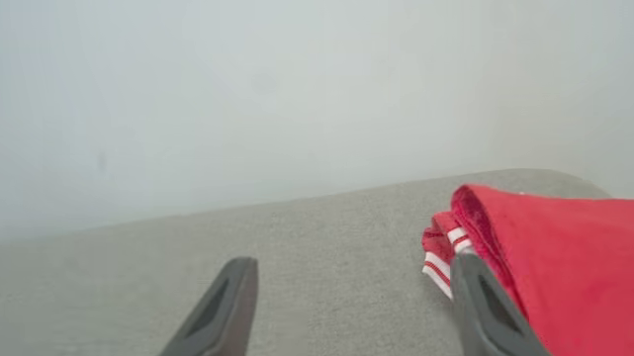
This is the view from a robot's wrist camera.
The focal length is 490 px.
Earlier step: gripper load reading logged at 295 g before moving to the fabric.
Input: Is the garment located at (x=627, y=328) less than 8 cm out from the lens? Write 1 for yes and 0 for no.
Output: 0
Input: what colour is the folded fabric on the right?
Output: It's red, with white stripes on the trim.
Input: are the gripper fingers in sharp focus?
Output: No, the fingers look blurry.
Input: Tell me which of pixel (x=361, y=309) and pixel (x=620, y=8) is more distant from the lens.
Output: pixel (x=620, y=8)
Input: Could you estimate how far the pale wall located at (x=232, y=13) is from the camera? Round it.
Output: 52 cm
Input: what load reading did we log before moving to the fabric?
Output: The logged load reading was 295 g.
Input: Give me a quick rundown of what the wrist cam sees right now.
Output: A folded piece of fabric with striped trim sits on a grey surface at the right side of the view. A plain pale wall is behind it, and two dark gripper fingers show at the bottom edge. Nothing is held between the fingers.
